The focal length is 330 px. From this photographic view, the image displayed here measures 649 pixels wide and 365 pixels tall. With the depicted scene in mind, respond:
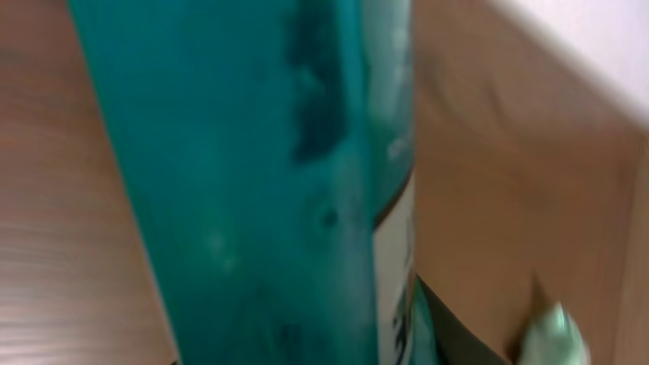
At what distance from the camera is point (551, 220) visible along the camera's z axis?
34.0 centimetres

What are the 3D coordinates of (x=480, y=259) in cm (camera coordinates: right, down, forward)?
(13.1, 6.4, 27.0)

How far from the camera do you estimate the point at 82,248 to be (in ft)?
0.39

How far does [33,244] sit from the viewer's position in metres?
0.11

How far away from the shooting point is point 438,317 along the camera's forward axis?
0.07 meters

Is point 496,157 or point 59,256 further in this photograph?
point 496,157

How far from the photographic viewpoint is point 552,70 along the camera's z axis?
0.33m

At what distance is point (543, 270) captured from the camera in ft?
1.11

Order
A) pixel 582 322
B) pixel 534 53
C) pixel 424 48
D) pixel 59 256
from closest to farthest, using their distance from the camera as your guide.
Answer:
pixel 59 256 → pixel 424 48 → pixel 534 53 → pixel 582 322

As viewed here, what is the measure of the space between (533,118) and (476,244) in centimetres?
14.4

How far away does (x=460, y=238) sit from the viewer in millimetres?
253

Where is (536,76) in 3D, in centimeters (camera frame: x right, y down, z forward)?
(20.4, -9.9, 30.8)

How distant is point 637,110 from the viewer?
0.47 metres

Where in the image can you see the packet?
(254,183)

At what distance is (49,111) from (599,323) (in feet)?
1.95

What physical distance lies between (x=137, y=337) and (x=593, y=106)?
49.9 cm

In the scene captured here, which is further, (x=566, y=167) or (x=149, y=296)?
(x=566, y=167)

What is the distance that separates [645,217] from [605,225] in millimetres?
124
